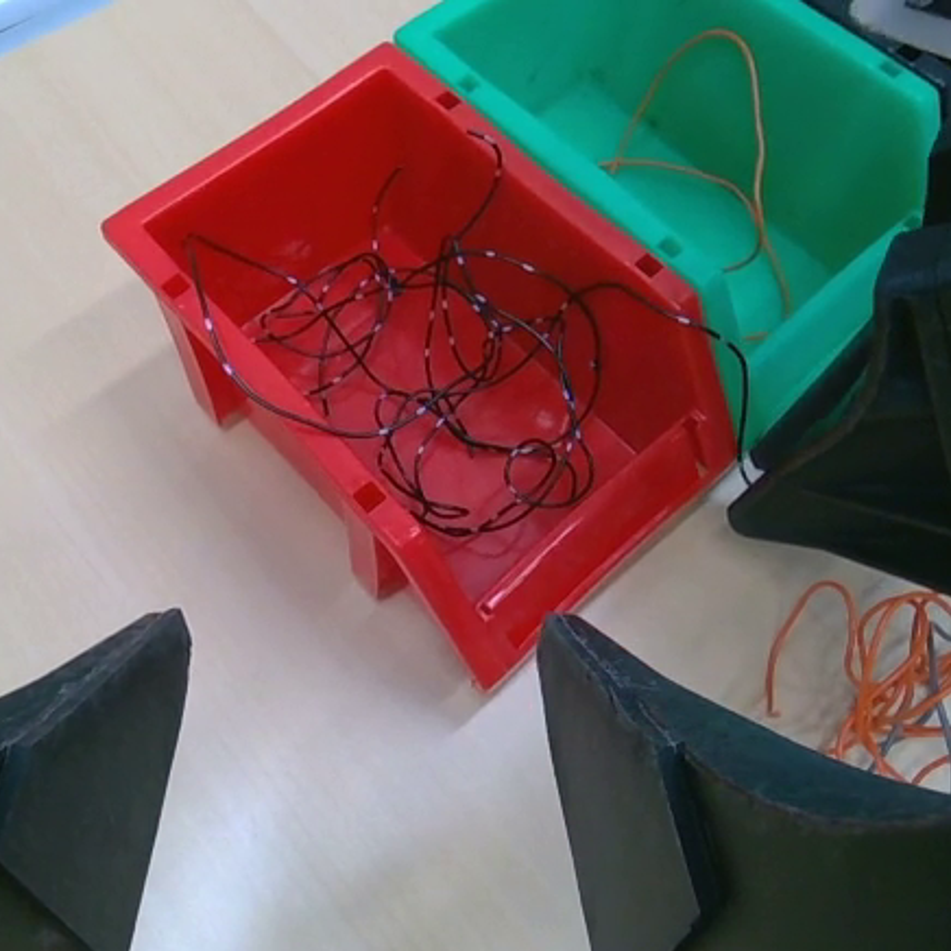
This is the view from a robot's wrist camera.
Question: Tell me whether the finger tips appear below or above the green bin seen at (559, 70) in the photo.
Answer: Below

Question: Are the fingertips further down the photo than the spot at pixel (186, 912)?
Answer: No

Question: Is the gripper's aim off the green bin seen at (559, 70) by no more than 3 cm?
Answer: No

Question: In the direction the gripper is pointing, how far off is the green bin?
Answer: Roughly 28.9 cm

